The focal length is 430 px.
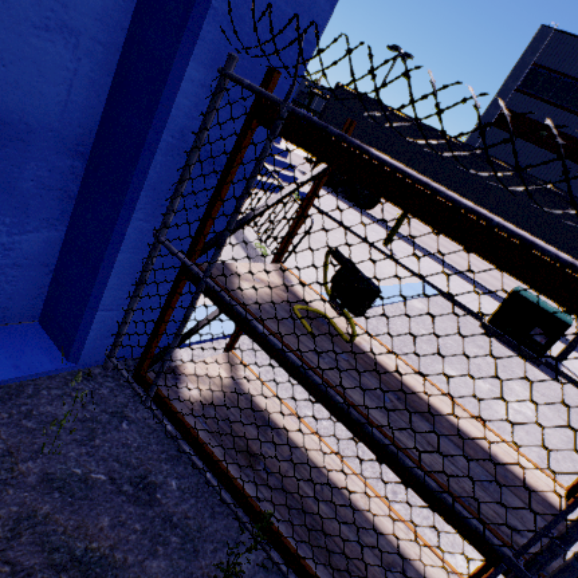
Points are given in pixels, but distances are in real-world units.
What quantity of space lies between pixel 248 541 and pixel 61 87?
2751 millimetres

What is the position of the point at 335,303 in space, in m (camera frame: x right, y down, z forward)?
(0.30, 0.10, 2.83)

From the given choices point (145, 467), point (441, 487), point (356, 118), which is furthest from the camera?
point (356, 118)

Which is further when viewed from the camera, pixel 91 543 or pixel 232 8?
pixel 232 8

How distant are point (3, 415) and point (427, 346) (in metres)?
6.19

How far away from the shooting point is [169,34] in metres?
2.21

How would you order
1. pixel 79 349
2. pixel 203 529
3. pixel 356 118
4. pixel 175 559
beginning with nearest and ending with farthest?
pixel 175 559 → pixel 203 529 → pixel 79 349 → pixel 356 118

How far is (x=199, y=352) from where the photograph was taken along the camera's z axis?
3834 millimetres

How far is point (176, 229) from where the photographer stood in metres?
2.85

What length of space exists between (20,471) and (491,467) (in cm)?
251

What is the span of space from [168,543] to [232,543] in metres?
0.38

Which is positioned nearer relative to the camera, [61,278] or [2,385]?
[2,385]

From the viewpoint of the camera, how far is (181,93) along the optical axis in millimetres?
2279

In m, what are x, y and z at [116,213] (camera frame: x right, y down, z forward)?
(-1.04, -0.44, 2.51)

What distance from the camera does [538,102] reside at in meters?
32.7

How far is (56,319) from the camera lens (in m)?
2.92

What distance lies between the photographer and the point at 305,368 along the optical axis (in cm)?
214

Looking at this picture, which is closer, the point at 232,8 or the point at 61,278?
the point at 232,8

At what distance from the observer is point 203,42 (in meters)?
2.20

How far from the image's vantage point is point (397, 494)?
3.51m

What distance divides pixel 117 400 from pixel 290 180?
11247mm

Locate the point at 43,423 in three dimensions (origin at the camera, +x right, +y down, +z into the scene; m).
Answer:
(-1.45, 0.80, 2.43)

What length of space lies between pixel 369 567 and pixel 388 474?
113 cm
